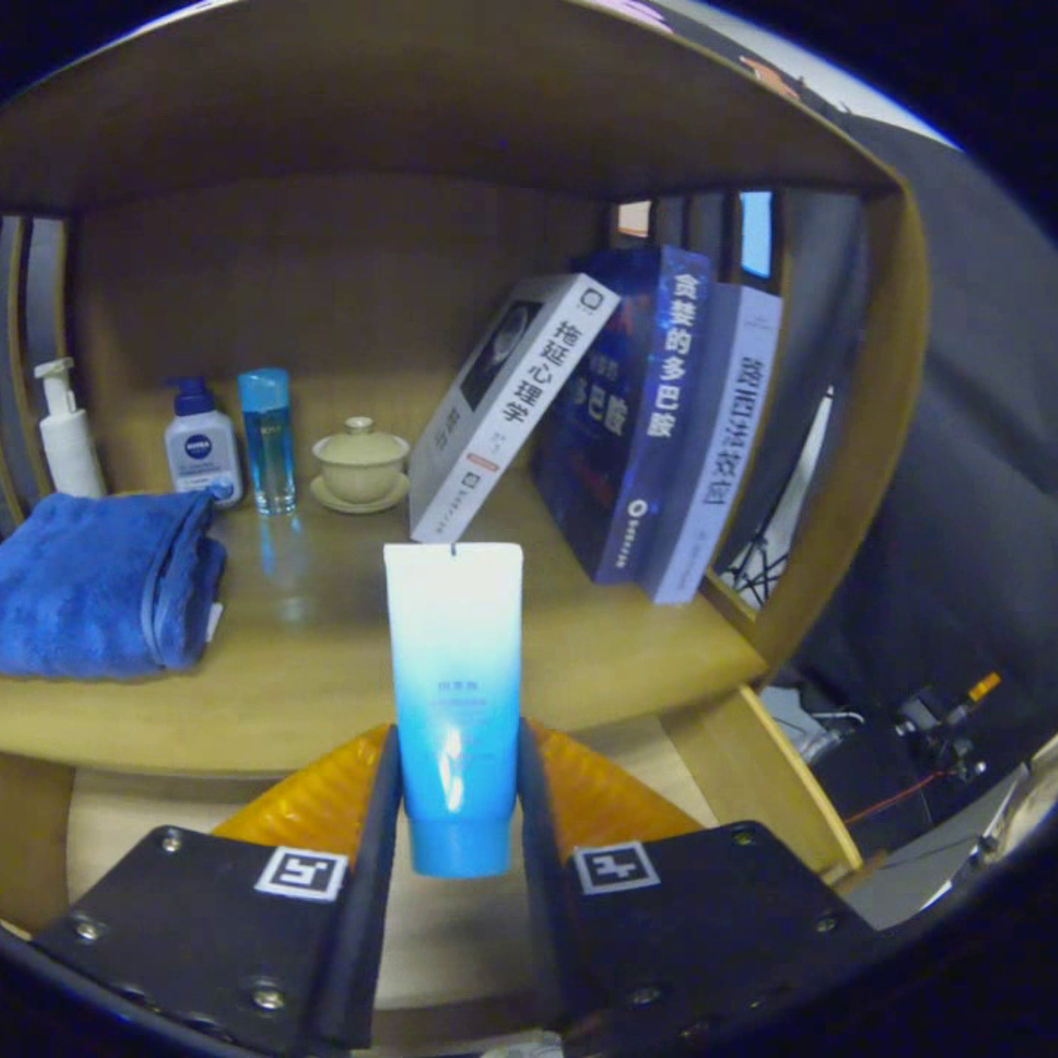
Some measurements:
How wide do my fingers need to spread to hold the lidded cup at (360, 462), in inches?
Just about 3.0in.
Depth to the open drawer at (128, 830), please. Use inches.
Estimated at 8.8in.
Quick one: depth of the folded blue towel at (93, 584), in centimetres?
21.3cm from the camera.
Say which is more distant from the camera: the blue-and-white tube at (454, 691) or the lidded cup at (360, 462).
Farther: the lidded cup
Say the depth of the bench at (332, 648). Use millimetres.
That's 271mm.
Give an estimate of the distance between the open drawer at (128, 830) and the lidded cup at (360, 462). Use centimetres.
Just about 38.3cm.
